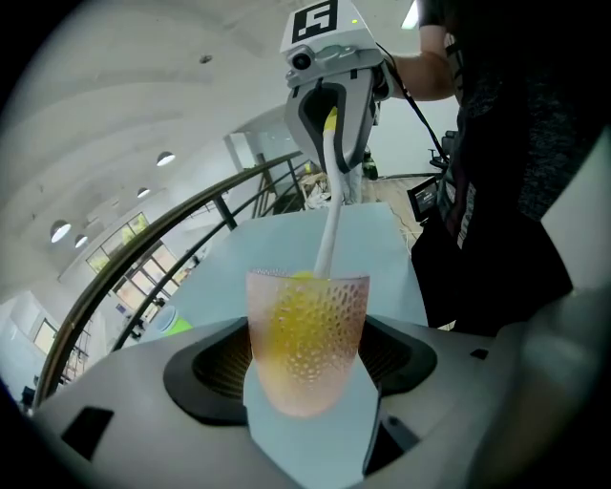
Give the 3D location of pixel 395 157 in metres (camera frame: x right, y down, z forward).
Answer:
(2.215, -2.143, 2.842)

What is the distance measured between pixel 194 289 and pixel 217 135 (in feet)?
15.59

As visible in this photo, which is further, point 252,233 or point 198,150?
point 198,150

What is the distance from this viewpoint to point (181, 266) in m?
0.61

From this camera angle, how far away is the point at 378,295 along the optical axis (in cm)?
27.7

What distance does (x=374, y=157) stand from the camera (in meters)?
2.97

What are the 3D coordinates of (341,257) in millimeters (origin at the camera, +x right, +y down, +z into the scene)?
(104, 35, 401)

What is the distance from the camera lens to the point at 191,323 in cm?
33.3

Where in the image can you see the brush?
(328, 228)

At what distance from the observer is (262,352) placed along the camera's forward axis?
0.06 meters

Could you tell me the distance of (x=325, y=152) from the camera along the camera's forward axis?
10.3 cm

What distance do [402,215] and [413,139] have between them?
248.1 centimetres

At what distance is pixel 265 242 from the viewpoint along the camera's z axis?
591 millimetres

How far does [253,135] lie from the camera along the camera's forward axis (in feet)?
13.26

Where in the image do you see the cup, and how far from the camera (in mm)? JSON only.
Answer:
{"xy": [307, 336], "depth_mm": 55}

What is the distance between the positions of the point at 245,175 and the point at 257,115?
346.0 cm

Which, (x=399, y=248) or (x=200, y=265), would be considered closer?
(x=399, y=248)

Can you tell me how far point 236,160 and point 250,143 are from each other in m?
0.93

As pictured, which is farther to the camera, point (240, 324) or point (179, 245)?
point (179, 245)
